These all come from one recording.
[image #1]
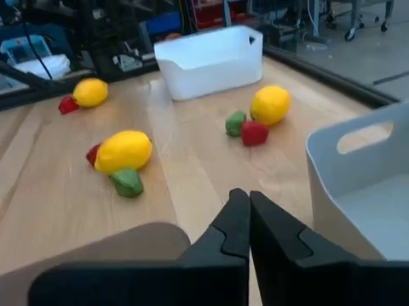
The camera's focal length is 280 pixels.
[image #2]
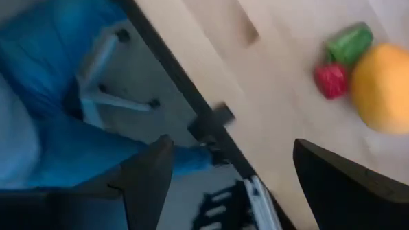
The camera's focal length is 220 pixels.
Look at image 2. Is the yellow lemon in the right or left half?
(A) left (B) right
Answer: B
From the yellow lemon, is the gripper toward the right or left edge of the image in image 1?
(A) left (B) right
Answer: B
